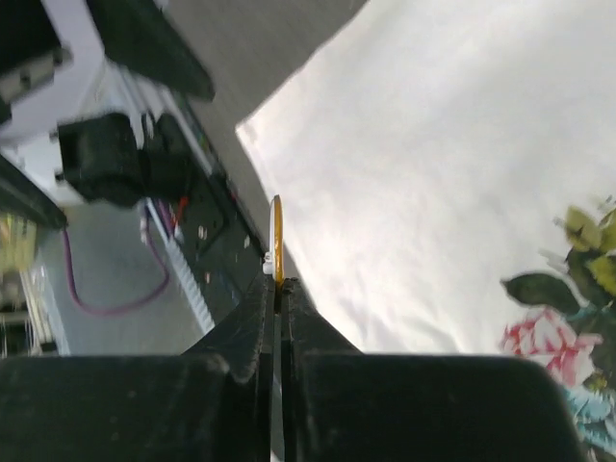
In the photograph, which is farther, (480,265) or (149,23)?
(480,265)

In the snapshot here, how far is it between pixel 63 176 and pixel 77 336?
1.346ft

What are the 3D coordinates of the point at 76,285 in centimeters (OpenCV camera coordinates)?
(-40.2, 9.4, 70.0)

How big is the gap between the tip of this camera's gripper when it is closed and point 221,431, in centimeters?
11.2

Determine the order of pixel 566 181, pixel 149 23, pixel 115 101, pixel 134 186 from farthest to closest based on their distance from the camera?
pixel 115 101
pixel 134 186
pixel 566 181
pixel 149 23

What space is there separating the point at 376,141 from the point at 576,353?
213 millimetres

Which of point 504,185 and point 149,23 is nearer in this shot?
point 149,23

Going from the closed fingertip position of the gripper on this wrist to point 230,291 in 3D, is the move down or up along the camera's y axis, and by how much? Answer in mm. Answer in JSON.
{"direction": "down", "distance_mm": 51}

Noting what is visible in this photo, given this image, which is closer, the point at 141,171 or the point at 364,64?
the point at 364,64

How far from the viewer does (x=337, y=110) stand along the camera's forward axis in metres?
0.387

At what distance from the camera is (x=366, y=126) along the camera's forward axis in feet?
1.211

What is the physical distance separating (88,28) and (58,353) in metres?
0.555

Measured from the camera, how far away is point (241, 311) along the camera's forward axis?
100mm

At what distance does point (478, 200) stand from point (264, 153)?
0.736ft

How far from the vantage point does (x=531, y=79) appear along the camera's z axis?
0.292 metres

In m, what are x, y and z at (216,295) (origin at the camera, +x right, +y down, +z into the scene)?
(-0.107, 0.076, 0.480)

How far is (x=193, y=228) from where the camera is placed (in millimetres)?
500

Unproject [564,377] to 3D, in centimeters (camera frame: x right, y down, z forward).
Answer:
(16.6, 9.5, 27.6)

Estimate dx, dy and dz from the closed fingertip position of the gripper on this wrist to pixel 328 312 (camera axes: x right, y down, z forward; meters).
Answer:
(0.029, 0.057, 0.235)

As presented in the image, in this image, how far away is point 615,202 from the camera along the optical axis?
0.263 metres

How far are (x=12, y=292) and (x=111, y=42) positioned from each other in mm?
2875

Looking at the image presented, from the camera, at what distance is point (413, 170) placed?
0.342 metres

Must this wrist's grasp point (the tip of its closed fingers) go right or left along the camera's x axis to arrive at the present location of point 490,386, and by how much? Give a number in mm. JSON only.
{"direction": "right", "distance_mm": 25}

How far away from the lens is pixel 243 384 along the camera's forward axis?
4.4 cm

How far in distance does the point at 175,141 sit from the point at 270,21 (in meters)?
0.192

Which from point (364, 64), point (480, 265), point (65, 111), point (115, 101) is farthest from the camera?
point (65, 111)

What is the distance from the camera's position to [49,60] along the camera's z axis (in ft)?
0.671
